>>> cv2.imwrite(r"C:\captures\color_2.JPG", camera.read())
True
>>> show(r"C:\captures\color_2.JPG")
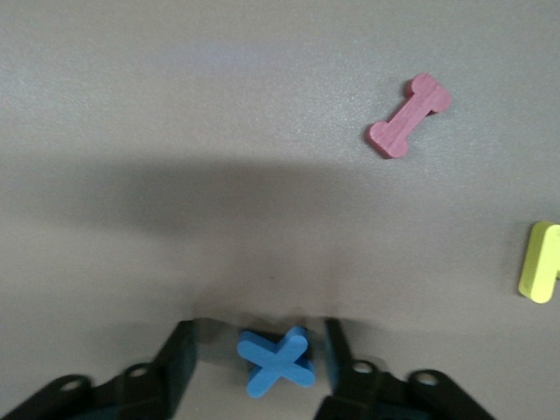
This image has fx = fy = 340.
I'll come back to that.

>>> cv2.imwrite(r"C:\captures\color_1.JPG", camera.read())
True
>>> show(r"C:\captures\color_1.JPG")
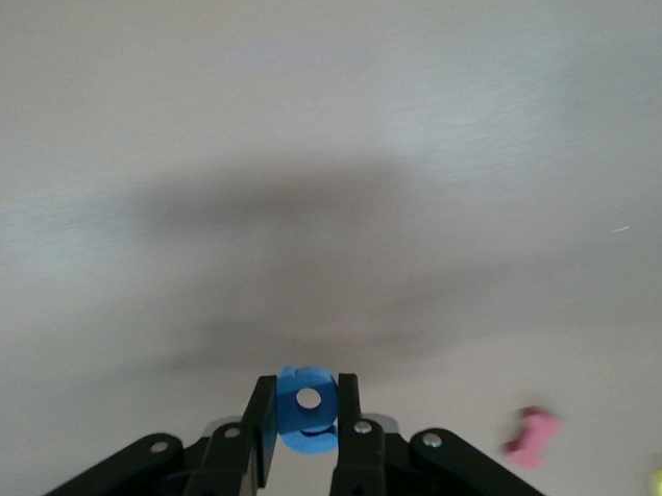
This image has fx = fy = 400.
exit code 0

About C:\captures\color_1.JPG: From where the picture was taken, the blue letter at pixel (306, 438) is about 14.6 centimetres away.
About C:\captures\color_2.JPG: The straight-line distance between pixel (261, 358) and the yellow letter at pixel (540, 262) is 12.2 centimetres.
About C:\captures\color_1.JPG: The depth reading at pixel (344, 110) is 18.7 centimetres.
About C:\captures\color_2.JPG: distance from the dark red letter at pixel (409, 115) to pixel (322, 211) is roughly 5.1 centimetres
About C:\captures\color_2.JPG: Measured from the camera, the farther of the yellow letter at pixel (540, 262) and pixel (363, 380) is the yellow letter at pixel (540, 262).
